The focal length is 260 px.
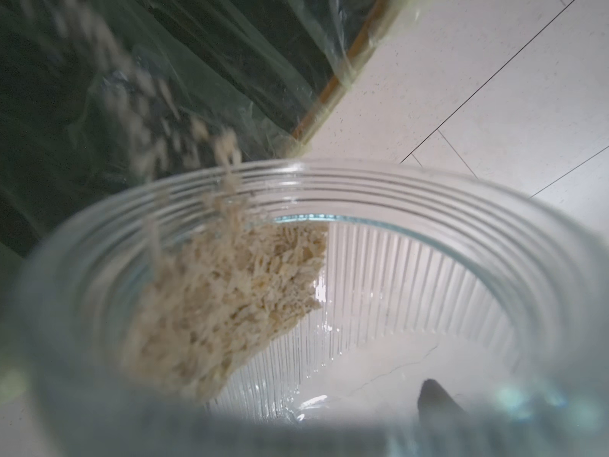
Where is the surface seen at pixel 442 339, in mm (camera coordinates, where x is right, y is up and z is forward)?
(72, -54, 127)

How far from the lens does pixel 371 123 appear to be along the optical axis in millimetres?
355

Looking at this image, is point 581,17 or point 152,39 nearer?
point 152,39

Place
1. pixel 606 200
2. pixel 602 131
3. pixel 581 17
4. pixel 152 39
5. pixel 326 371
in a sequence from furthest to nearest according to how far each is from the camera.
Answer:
pixel 606 200
pixel 602 131
pixel 581 17
pixel 326 371
pixel 152 39

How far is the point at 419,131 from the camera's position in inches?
13.29

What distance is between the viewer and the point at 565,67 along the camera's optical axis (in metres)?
0.268

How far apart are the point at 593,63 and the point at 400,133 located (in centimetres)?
19.4

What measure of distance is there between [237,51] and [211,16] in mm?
15

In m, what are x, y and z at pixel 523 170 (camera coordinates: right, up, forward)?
(0.274, 0.067, 0.311)

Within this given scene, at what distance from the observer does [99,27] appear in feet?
0.370

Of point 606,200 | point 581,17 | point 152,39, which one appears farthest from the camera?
point 606,200

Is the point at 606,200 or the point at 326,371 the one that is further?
the point at 606,200

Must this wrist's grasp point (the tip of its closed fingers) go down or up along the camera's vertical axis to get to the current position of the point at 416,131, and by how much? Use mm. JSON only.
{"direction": "up", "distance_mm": 173}

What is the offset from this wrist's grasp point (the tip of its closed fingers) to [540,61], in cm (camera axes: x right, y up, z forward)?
(25.0, 22.2, 18.0)

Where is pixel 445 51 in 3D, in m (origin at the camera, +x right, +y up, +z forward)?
(0.164, 0.189, 0.297)

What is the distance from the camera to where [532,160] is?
1.002ft

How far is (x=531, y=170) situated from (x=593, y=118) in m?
0.069

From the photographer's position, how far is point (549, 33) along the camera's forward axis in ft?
0.865

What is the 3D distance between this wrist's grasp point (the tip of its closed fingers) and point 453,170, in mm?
338

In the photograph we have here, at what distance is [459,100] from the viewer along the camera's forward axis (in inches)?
12.18

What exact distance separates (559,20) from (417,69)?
0.135 meters

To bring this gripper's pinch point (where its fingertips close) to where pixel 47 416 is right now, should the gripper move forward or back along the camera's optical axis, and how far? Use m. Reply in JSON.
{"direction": "back", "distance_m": 0.042}

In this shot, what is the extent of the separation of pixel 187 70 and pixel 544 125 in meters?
0.376

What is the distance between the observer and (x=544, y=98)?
282 mm

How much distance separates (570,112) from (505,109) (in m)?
0.064

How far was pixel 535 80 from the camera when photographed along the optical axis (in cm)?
28.0

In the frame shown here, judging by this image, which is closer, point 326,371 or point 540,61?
point 326,371
